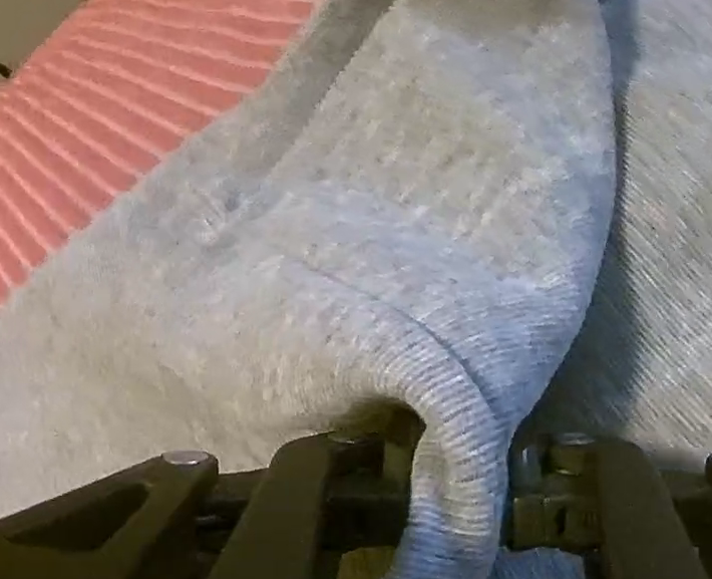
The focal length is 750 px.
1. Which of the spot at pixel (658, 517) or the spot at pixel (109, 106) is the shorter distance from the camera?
the spot at pixel (658, 517)
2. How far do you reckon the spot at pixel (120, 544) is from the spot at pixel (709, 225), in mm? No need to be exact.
~131 millimeters
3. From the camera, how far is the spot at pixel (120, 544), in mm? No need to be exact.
~72 millimeters
